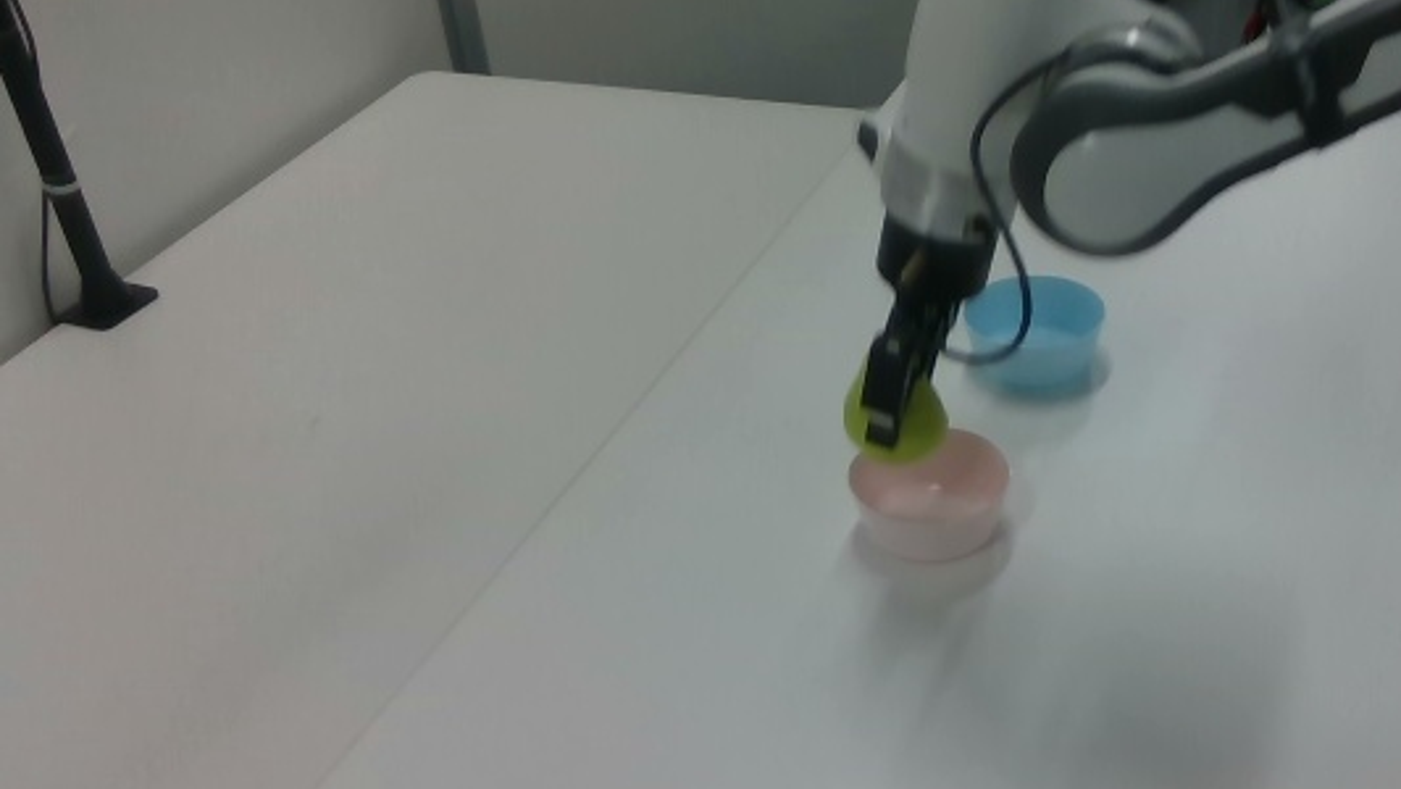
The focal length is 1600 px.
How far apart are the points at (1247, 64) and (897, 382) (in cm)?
30.9
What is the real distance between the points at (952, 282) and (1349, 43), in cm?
29.6
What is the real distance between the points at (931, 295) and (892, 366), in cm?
5.1
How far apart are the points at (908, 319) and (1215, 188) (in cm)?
24.7
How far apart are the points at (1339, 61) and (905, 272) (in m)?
0.307
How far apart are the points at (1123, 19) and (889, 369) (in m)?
0.257
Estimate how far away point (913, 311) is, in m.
1.026
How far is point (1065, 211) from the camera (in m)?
0.856
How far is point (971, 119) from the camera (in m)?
0.932
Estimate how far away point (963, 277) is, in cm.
101.2
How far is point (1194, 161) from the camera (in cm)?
83.4
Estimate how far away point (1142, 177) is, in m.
0.837
